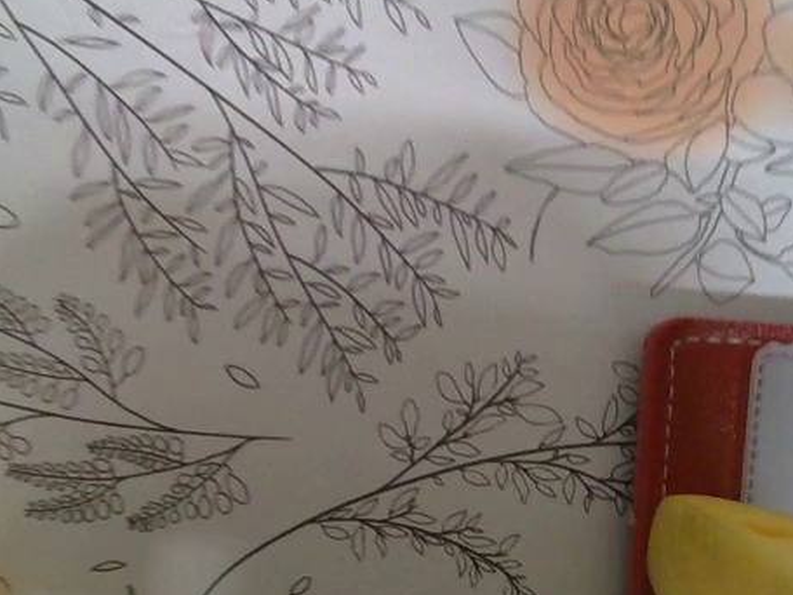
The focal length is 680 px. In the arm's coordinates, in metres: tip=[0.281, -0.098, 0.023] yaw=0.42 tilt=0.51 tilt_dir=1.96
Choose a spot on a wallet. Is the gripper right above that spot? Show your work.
Wallet: pixel (748, 407)
Spot straight below the gripper: (319, 508)
Error right in the picture ≈ 0.067 m
Error up in the picture ≈ 0.014 m
Picture right, in the arm's axes = (cos(yaw), sin(yaw)) = (cos(0.42), sin(0.42)) = (0.913, 0.408)
Picture up, in the arm's axes = (-sin(yaw), cos(yaw)) = (-0.408, 0.913)
Move = error right * picture right + error up * picture up = 0.067 * (0.913, 0.408) + 0.014 * (-0.408, 0.913) = (0.055, 0.040) m
Target = tip + move = (0.281, -0.098) + (0.055, 0.040) = (0.336, -0.058) m
Distance to move = sqrt(0.055^2 + 0.040^2) = 0.068 m
Lined up (within 0.02 m)? 0.068 >= 0.02, so no
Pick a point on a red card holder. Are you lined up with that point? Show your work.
Red card holder: pixel (698, 361)
Spot straight below the gripper: (319, 508)
Error right in the picture ≈ 0.059 m
Error up in the picture ≈ 0.022 m
Picture right, in the arm's axes = (cos(yaw), sin(yaw)) = (cos(0.42), sin(0.42)) = (0.913, 0.408)
Picture up, in the arm's axes = (-sin(yaw), cos(yaw)) = (-0.408, 0.913)
Move = error right * picture right + error up * picture up = 0.059 * (0.913, 0.408) + 0.022 * (-0.408, 0.913) = (0.045, 0.044) m
Target = tip + move = (0.281, -0.098) + (0.045, 0.044) = (0.326, -0.054) m
Distance to move = sqrt(0.045^2 + 0.044^2) = 0.063 m
Lined up (within 0.02 m)? 0.063 >= 0.02, so no
